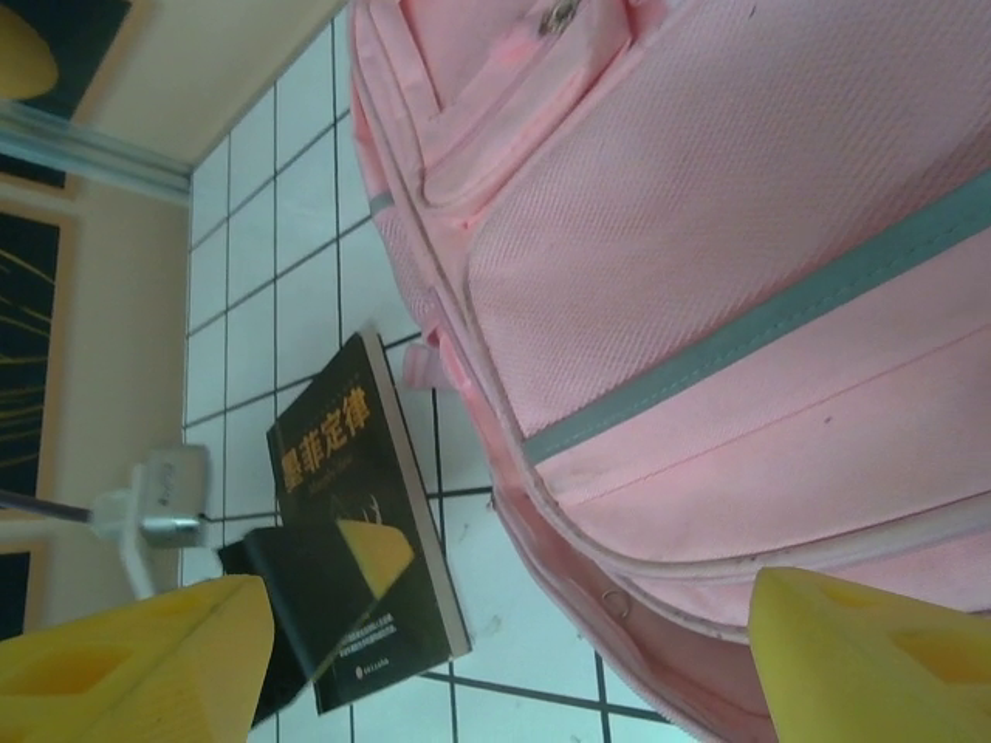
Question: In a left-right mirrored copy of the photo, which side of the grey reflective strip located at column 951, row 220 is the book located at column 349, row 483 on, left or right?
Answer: right

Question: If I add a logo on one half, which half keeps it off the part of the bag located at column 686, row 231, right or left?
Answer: left

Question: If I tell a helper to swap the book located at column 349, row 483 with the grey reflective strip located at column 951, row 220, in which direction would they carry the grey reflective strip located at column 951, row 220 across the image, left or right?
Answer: left

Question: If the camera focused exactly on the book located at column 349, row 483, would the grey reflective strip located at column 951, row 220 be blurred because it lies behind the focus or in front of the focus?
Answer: in front of the focus

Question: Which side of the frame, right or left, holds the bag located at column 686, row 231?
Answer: right

